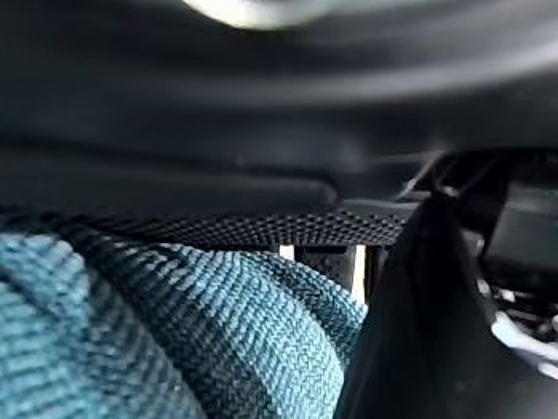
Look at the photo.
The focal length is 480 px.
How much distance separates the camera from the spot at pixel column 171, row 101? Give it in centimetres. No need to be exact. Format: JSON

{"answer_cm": 5}

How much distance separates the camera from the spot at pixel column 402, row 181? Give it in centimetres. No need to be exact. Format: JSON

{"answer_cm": 6}

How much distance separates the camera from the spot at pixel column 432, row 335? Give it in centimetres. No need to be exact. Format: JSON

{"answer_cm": 6}

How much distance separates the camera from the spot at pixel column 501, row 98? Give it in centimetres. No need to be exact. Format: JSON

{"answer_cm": 5}

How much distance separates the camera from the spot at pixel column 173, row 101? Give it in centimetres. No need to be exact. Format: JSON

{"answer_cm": 5}

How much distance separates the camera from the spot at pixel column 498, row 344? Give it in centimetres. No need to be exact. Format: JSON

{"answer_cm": 5}

